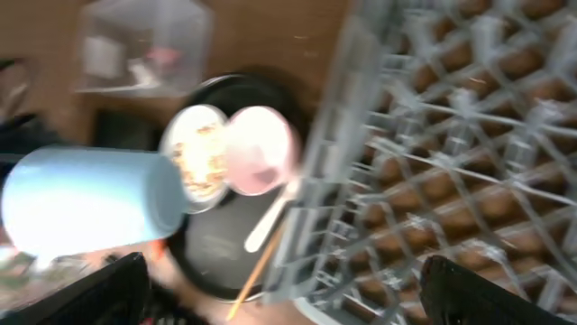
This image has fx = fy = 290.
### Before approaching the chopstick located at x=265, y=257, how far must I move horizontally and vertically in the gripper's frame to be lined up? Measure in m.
0.030 m to the left and 0.218 m down

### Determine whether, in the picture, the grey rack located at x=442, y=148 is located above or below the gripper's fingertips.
above

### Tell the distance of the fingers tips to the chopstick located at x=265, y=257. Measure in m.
0.328 m

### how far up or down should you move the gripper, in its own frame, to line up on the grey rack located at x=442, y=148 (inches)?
1.6 in down

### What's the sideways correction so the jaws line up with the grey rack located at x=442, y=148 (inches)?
6.2 in to the right

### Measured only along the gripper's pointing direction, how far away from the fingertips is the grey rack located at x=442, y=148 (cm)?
20.7 cm

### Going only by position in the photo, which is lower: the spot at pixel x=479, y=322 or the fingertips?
the spot at pixel x=479, y=322

